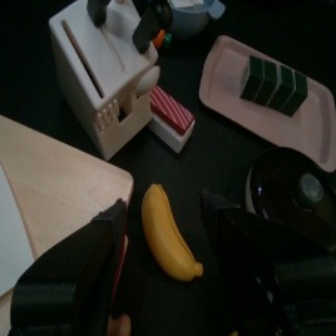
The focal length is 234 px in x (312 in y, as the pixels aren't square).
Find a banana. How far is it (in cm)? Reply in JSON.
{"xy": [170, 235], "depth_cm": 23.9}
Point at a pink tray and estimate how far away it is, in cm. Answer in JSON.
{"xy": [306, 128], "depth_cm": 37.8}
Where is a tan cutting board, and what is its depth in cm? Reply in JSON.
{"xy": [27, 202], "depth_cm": 14.4}
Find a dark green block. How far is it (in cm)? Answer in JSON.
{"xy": [277, 83], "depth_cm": 35.1}
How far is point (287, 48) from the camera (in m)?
0.464
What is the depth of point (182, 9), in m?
0.370
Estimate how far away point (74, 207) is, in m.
0.148
